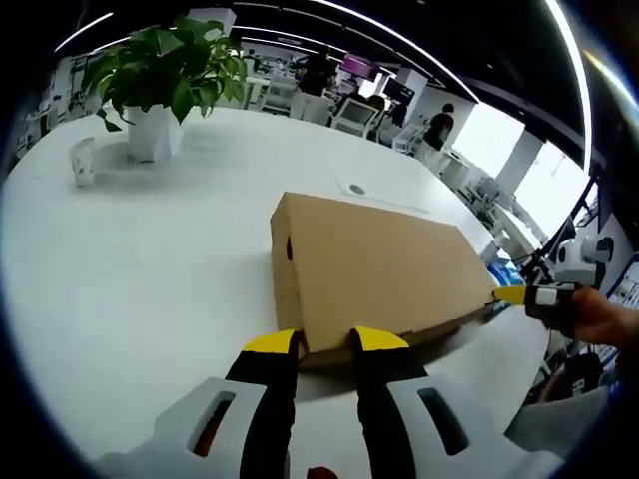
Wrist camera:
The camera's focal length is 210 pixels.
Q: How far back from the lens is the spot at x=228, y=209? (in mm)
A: 290 millimeters
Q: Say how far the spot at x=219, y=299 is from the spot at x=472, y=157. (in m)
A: 5.793 meters
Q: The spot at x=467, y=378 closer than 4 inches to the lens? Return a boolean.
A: false
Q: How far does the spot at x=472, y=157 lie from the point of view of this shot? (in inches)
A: 160.4 inches
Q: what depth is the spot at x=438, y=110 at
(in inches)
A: 190.2 inches
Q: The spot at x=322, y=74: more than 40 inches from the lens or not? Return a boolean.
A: true
